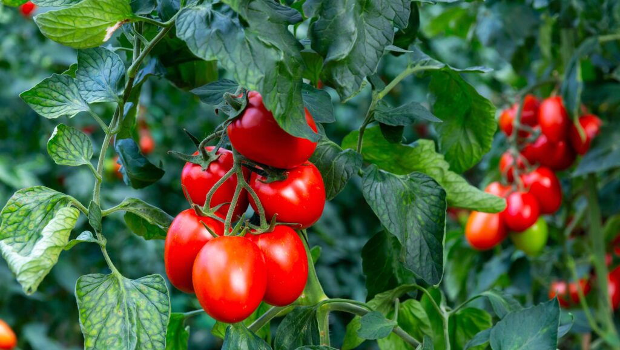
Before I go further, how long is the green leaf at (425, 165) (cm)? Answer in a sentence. Measured along its longest side, the green leaf at (425, 165) is about 14.0 cm.
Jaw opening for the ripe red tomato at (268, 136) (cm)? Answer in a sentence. Edge to edge, the ripe red tomato at (268, 136) spans 4.8 cm.
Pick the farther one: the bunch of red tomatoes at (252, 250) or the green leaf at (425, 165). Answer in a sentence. Seen from the camera, of the bunch of red tomatoes at (252, 250) and the green leaf at (425, 165) the further one is the green leaf.
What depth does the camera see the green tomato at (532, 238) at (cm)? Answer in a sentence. The green tomato at (532, 238) lies at roughly 133.1 cm from the camera.
